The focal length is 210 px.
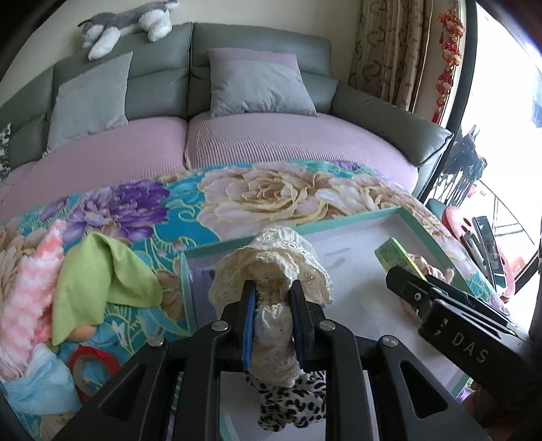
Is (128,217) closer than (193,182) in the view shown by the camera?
Yes

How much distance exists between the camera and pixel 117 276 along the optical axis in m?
0.153

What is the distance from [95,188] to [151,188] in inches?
5.57

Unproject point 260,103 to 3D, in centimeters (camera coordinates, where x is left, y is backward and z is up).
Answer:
(3.4, -62.9, 45.5)

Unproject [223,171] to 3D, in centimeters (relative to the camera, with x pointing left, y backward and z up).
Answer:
(7.9, -33.4, 10.5)

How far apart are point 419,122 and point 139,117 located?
3.812ft

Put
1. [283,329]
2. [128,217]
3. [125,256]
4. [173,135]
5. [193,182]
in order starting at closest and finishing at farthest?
1. [283,329]
2. [125,256]
3. [128,217]
4. [193,182]
5. [173,135]

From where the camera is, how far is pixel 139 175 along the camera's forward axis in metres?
0.335

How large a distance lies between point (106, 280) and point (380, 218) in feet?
1.061

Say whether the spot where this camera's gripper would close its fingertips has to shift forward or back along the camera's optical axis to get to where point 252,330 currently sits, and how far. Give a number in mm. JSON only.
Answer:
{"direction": "back", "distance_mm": 47}

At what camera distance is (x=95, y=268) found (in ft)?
0.439

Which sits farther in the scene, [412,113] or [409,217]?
[412,113]

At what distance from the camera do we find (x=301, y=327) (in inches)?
3.01

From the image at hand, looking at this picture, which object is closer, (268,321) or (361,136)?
(268,321)

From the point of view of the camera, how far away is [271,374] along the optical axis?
9.2cm

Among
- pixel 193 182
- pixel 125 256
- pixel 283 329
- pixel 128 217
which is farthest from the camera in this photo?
pixel 193 182

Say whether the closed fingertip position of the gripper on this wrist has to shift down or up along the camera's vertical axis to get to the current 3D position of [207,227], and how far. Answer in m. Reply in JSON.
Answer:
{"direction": "up", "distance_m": 0.042}

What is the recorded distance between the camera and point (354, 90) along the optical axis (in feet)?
2.856

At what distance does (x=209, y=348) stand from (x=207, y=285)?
0.370 feet

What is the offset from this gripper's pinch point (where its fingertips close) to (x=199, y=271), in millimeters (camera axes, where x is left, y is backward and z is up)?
(63, -48, 1)

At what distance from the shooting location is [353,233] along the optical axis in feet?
0.792

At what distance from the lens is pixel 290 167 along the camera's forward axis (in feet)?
1.219

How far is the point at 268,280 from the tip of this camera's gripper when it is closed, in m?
0.016

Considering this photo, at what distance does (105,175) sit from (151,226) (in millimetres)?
232

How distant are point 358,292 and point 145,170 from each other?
0.417m

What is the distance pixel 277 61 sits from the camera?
64.5 cm

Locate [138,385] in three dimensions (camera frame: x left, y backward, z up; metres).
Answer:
(0.045, -0.046, -0.052)
